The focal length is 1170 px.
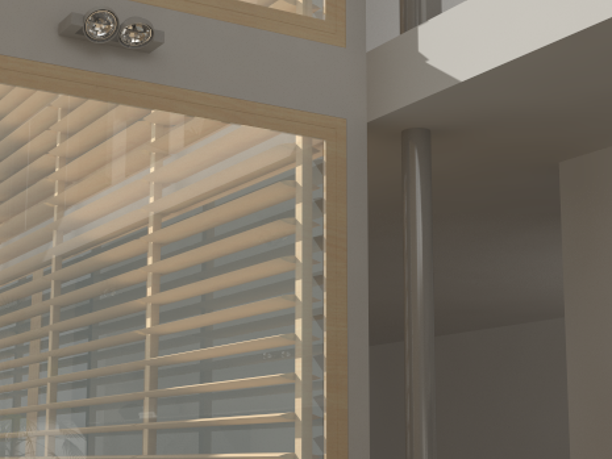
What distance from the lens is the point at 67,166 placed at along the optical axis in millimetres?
4054

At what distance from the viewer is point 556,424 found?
1049 cm

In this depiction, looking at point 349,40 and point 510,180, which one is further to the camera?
point 510,180

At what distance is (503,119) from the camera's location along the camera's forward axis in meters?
4.78

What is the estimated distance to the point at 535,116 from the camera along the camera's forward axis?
4749 millimetres

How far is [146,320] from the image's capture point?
4117mm

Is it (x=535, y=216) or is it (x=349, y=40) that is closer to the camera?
(x=349, y=40)

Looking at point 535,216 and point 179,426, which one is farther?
point 535,216

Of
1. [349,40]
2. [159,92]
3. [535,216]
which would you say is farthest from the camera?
[535,216]

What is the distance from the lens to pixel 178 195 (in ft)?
14.0

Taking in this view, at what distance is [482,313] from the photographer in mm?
10346

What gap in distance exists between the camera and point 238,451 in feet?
13.9

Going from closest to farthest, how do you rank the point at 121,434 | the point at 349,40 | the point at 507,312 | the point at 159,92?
the point at 121,434 → the point at 159,92 → the point at 349,40 → the point at 507,312

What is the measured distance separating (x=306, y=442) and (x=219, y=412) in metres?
0.39

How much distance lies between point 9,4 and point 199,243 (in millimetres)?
1088

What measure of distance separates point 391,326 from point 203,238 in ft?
23.4

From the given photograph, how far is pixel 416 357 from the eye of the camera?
185 inches

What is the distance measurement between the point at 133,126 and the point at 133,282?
0.57 meters

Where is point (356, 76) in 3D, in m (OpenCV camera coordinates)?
(0.20, -0.62, 4.82)

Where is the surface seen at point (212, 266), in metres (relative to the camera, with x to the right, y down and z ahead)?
(-0.35, 0.14, 4.30)

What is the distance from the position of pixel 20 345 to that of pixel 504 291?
229 inches

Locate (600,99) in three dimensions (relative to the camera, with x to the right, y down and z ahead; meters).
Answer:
(1.11, -0.49, 4.55)

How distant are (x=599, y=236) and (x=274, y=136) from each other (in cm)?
157
